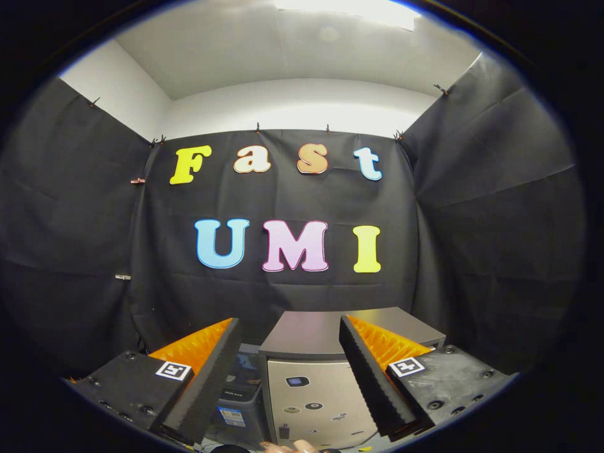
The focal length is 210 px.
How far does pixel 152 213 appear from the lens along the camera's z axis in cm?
106.4

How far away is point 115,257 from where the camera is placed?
2.778 ft

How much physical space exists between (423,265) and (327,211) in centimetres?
66.1

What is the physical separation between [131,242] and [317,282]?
1.197m

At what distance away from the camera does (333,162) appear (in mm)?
1254

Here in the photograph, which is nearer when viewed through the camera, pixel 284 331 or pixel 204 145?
pixel 284 331

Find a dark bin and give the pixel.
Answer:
[241,392]

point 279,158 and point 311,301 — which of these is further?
point 279,158

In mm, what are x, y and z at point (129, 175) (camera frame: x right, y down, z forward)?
(-1169, -427, 1003)

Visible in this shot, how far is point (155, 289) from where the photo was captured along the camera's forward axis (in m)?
0.966

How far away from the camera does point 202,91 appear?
66.20 inches

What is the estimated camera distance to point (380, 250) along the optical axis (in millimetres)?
1102

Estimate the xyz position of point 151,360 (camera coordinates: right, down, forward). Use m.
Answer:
(-0.071, 0.073, 0.056)

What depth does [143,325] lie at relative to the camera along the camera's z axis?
857mm

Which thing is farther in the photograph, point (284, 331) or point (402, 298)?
point (402, 298)

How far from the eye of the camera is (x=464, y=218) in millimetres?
757

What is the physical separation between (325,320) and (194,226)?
3.090 ft

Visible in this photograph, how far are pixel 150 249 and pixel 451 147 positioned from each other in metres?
1.827
